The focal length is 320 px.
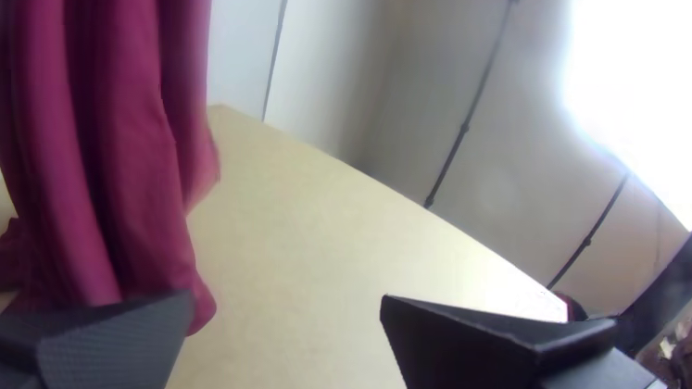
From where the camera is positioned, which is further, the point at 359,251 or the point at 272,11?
the point at 272,11

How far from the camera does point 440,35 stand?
1.365 m

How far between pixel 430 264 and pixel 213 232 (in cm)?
26.5

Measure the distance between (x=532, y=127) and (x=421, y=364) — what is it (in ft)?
4.519

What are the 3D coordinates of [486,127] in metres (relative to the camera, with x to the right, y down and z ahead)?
(0.632, -0.301, 1.305)

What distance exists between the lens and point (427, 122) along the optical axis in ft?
5.118

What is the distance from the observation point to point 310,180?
46.5cm

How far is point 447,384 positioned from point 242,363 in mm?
203

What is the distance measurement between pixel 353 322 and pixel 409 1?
1.578 metres

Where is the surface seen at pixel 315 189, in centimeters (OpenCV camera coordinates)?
(-4.3, -0.7, 45.1)

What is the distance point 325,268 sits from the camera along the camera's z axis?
33.3cm

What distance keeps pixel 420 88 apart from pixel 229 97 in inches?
40.81

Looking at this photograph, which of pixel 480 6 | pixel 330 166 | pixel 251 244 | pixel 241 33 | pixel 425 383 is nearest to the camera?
pixel 425 383

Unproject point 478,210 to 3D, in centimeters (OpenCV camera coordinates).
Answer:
(64.0, 6.5, 144.2)

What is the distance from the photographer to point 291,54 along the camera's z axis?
3.074 feet

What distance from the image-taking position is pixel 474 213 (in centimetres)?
145.8

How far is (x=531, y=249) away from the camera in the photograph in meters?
1.315

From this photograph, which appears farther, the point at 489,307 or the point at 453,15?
the point at 453,15

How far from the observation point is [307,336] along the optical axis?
0.847 feet

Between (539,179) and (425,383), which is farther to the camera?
(539,179)

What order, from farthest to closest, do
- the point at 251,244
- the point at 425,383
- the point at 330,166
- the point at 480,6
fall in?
the point at 480,6
the point at 330,166
the point at 251,244
the point at 425,383

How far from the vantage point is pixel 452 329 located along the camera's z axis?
0.227ft

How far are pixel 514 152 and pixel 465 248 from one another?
3.353 feet
